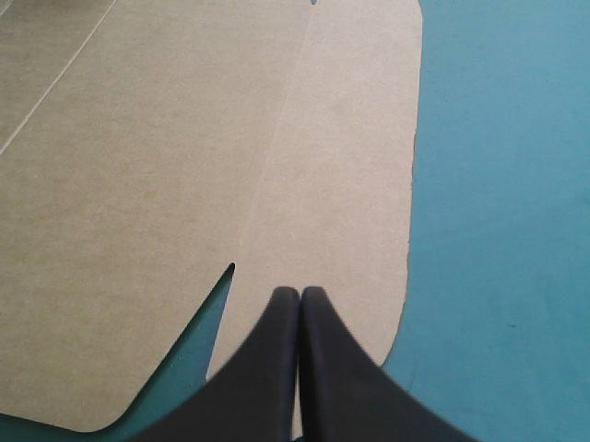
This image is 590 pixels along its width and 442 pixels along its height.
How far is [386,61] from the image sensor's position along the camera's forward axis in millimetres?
371

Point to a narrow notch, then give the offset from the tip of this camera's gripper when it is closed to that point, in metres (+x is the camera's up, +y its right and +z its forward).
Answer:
(217, 299), offset (-0.023, -0.044, 0.128)

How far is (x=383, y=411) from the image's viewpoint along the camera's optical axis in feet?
0.22

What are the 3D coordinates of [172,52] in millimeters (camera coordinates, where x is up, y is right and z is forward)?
(118, -97, 367)

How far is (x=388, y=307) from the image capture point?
25.1cm

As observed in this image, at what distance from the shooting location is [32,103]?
1.082 feet

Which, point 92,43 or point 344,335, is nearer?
point 344,335

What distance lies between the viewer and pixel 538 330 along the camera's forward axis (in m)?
0.25

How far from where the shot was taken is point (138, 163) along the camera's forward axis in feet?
0.99

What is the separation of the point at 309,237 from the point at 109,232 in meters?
0.12

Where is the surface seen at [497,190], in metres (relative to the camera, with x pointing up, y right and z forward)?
(0.006, 0.133, 0.301)

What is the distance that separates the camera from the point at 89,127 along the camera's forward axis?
0.32m

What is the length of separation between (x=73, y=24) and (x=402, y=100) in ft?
0.91

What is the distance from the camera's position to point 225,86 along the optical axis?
1.139 ft

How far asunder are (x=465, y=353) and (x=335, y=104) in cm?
19.1

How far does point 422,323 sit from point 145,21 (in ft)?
1.07

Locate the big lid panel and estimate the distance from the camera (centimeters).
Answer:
[120,166], 30.0 centimeters

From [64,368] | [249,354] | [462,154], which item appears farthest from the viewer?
[462,154]

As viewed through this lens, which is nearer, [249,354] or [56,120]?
[249,354]
